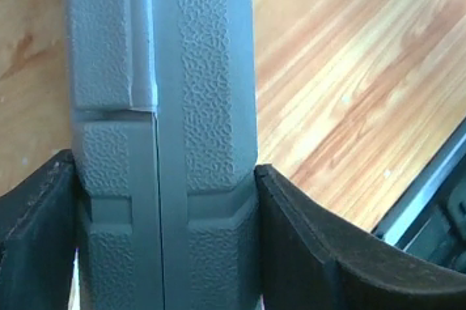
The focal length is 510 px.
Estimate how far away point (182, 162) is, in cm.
12.0
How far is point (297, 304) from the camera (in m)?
0.096
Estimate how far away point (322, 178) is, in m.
0.294
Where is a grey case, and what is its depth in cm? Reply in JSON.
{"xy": [161, 114], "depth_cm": 12.0}
